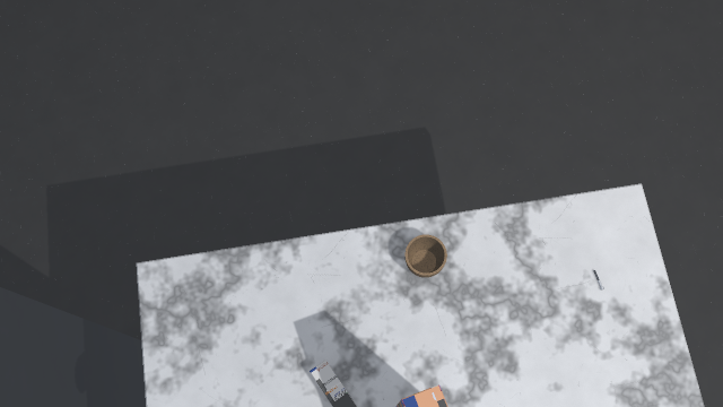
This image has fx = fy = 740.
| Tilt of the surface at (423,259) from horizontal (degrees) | 0 degrees |
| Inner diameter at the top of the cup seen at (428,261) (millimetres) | 43 mm |
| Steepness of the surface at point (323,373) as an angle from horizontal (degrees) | 0 degrees |
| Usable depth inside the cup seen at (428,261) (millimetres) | 37 mm |
